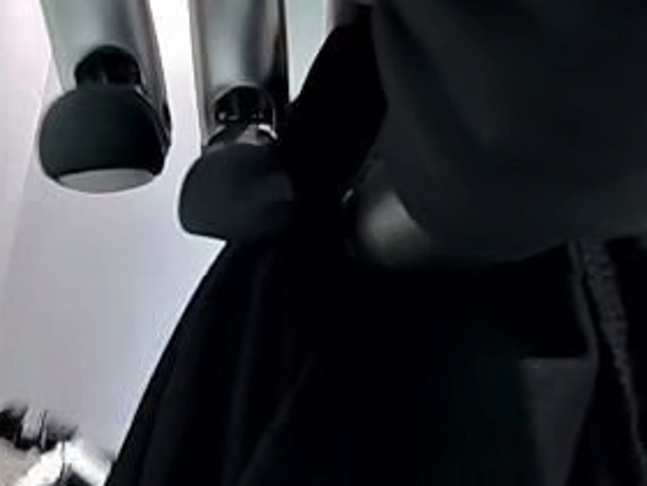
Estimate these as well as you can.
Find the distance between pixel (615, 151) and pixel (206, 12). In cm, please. 8.5 cm
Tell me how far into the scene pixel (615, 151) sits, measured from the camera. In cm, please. 6.4 cm
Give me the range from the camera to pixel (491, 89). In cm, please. 6.5 cm
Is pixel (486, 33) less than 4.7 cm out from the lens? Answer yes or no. no
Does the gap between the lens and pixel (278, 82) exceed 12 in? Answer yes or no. no
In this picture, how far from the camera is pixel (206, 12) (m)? 0.128 m
